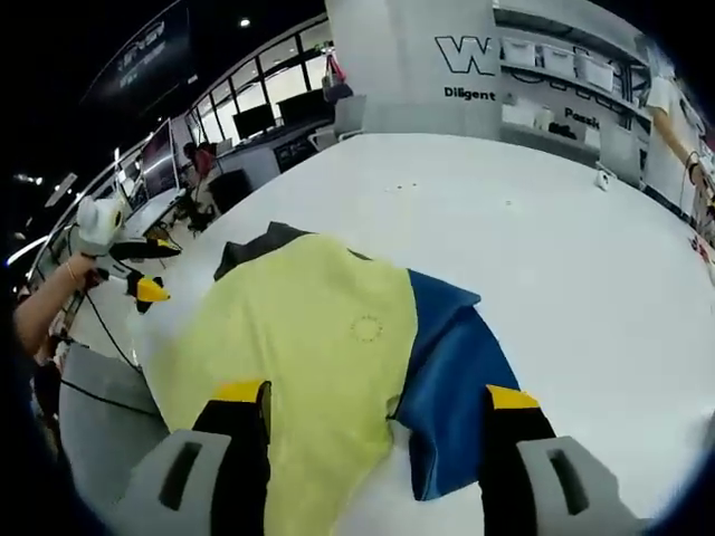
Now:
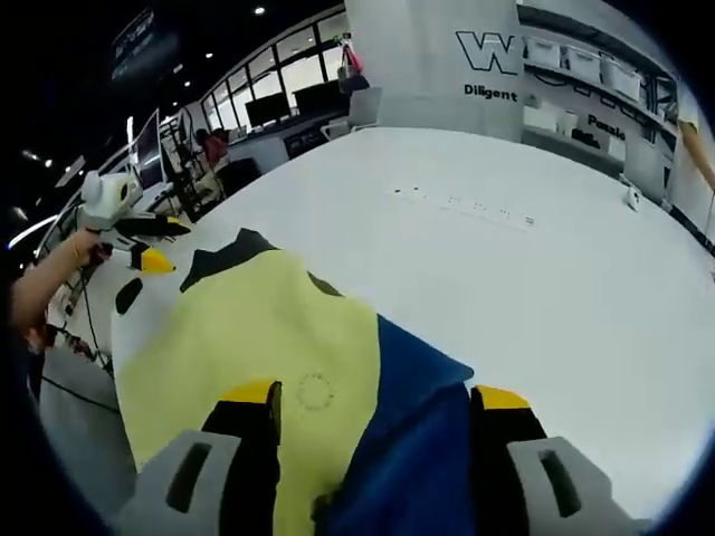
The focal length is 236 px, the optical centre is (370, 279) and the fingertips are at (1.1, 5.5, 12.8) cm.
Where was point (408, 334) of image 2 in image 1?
[431, 278]
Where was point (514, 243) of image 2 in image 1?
[500, 221]
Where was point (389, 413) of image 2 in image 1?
[428, 330]
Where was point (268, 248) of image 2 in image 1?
[303, 233]
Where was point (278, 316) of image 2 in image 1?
[324, 281]
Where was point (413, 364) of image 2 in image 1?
[439, 295]
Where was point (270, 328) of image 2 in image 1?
[318, 291]
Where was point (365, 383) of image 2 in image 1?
[406, 314]
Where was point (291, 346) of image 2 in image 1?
[339, 301]
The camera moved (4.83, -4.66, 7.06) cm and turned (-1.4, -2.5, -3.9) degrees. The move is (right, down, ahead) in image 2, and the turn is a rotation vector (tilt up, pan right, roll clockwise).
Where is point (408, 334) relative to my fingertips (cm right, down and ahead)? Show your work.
Same point in image 1: (431, 278)
Lens distortion: small
Without the rotation = (431, 278) rotated by (1.4, 2.5, 3.9) degrees = (442, 277)
Parallax in y = 277 − 334 = -57 px
Pixels from centre = 277 − 279 = -2 px
Depth = (focal length × move down − pixels from centre × move ahead) ÷ parallax = (236 × (-4.66) − (-2) × 7.06) ÷ (-57) = (-1099.76 − (-14.12)) ÷ (-57) = -1085.64 ÷ (-57) = 19.0 cm
Right of the camera ≈ 3.2 cm
Down from the camera ≈ 4.6 cm
Offset = (right, down, depth) − fingertips = (3.2, 4.6, 19.0) − (1.1, 5.5, 12.8) = (2.1, -0.9, 6.2) cm
Between the fingers? no
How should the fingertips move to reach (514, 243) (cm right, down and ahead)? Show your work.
Same point in image 1: (500, 221)
Lens distortion: too large to triangulate
Depth by eye ≈ 26.8 cm
Right of the camera ≈ 19.0 cm
Down from the camera ≈ -4.7 cm
Offset = (right, down, depth) − fingertips = (19.0, -4.7, 26.8) − (1.1, 5.5, 12.8) = (17.9, -10.2, 14.0) cm
Between the fingers? no
